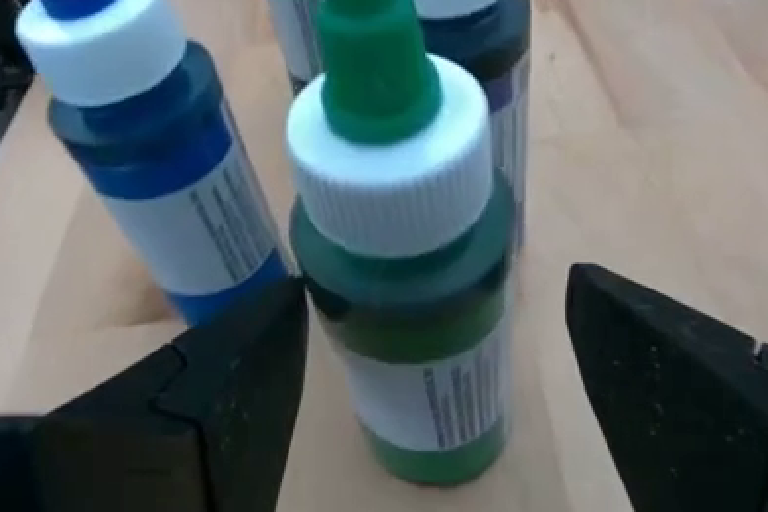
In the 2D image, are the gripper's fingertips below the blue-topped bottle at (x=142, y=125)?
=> yes
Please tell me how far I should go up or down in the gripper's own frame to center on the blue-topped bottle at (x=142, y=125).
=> 22 millimetres up
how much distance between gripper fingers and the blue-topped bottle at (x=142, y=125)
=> approximately 64 millimetres
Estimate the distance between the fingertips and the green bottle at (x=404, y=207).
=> approximately 31 millimetres
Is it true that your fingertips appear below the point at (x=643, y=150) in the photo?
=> yes
